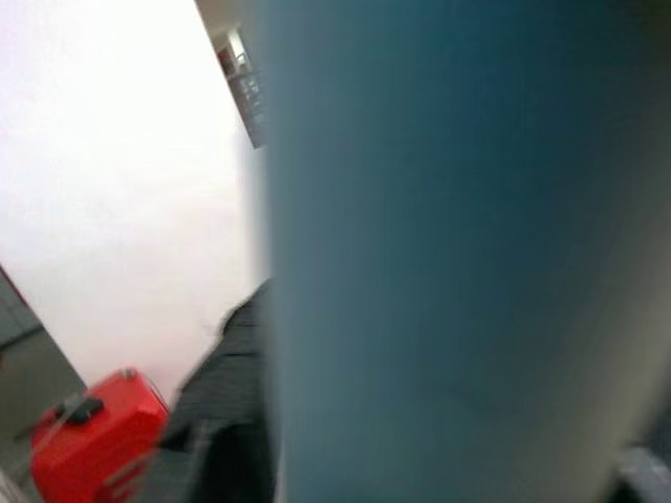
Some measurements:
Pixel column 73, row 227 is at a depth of 859 millimeters.
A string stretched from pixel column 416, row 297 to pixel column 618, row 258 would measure 24 millimeters.
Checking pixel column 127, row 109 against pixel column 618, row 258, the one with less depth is pixel column 618, row 258.
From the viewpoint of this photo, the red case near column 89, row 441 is 798 millimeters away.
